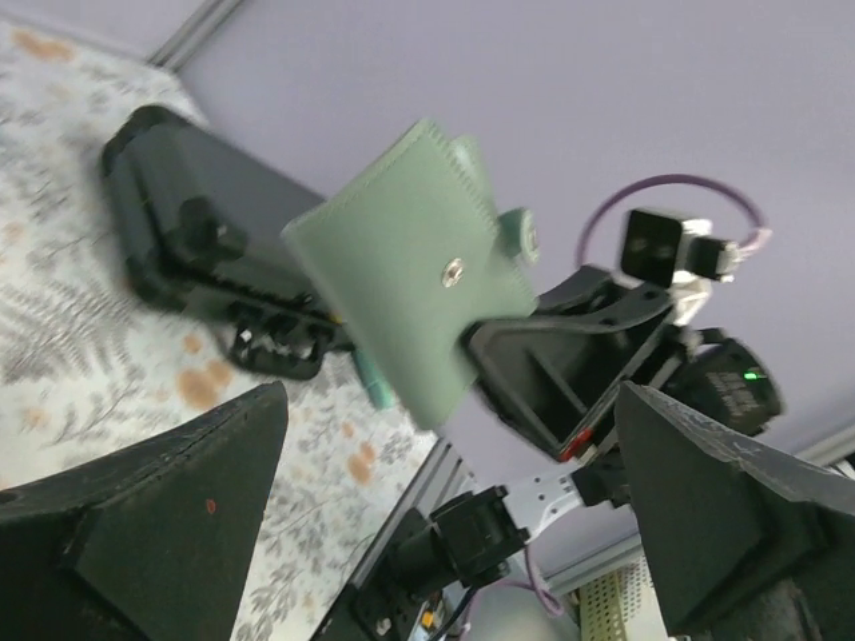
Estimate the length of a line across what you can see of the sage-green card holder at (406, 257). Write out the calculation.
Actual span: about 7.2 cm
Opposite edges: (350, 334), (499, 221)
Span in the image = sqrt((499 - 350)^2 + (334 - 221)^2) = 187 px
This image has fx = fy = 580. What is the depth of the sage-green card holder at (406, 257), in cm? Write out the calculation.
Distance from the camera = focal length * actual span / span in the image = 580 * 7.2 / 187 = 22.3 cm
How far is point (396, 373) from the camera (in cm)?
22.5
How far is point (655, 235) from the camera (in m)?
0.326
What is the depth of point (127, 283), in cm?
54.6
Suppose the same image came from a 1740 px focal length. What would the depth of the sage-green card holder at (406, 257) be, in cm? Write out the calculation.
Distance from the camera = focal length * actual span / span in the image = 1740 * 7.2 / 187 = 67.0 cm
